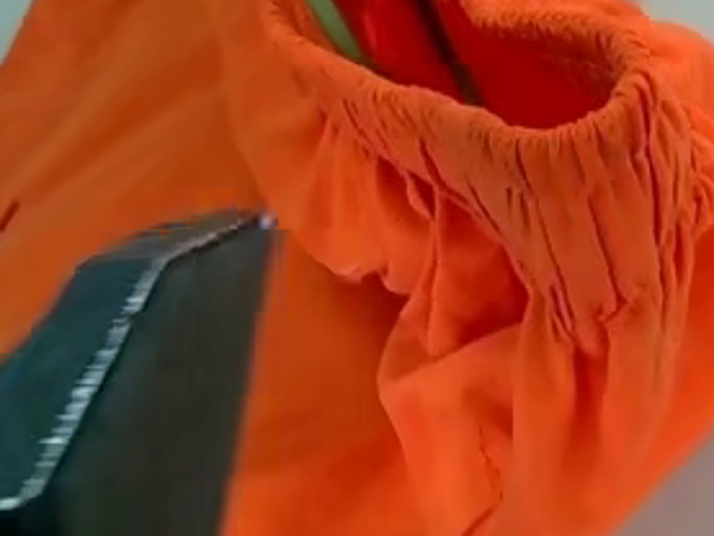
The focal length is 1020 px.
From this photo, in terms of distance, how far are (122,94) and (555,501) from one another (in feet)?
0.67

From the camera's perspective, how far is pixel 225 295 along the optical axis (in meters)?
0.09

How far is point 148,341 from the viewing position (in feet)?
0.24

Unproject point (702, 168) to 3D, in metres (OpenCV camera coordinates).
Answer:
(0.056, -0.016, 0.160)

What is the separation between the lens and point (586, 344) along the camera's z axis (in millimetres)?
159

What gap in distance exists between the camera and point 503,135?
0.454 feet

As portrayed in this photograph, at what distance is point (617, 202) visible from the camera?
0.464 feet

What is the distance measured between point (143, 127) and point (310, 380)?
0.11 meters

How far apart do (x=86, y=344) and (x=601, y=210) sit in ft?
0.29

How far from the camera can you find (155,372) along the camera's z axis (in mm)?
74

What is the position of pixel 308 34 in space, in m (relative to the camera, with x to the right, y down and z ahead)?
(-0.009, -0.046, 0.202)

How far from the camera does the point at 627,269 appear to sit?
5.86 inches

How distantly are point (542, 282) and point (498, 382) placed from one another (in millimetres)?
41

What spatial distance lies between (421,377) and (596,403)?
0.05m

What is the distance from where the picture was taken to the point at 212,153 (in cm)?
27.2

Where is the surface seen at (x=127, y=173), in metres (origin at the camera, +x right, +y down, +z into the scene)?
(-0.061, -0.026, 0.286)

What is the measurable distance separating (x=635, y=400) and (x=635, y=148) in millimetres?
47

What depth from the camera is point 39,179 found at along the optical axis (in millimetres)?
319
